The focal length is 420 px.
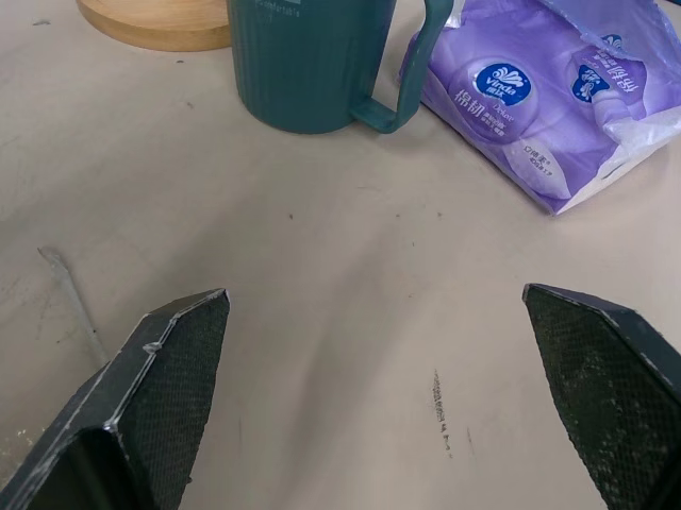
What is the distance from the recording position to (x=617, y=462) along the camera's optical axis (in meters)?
0.068

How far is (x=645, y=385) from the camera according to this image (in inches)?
2.46

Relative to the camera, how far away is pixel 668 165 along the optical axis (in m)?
0.232

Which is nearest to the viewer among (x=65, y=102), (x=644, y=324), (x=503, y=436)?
(x=644, y=324)

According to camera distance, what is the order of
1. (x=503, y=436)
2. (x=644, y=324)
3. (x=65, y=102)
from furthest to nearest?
(x=65, y=102)
(x=503, y=436)
(x=644, y=324)

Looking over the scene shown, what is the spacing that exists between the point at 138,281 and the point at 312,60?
0.115 m

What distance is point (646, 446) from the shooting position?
63 mm

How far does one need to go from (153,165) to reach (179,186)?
0.69 inches

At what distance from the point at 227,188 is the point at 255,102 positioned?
50 mm

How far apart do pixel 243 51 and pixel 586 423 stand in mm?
190

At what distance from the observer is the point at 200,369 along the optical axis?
0.082 meters

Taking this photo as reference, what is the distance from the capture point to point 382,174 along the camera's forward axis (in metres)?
0.204

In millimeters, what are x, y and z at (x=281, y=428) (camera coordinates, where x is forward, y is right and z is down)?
(137, -18, 57)

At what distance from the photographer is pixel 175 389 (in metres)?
0.071

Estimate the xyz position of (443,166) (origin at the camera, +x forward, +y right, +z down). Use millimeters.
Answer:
(212, 55, -45)

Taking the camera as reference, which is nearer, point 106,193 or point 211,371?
point 211,371

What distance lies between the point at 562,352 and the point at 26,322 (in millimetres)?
167

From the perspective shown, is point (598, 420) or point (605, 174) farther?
point (605, 174)

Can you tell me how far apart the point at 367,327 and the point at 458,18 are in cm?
16.8

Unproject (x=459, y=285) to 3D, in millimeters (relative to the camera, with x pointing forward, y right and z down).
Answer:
(177, 52, 13)

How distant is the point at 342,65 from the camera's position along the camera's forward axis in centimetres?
18.4

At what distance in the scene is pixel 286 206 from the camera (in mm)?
186

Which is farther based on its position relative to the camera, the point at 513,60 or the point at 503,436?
the point at 513,60
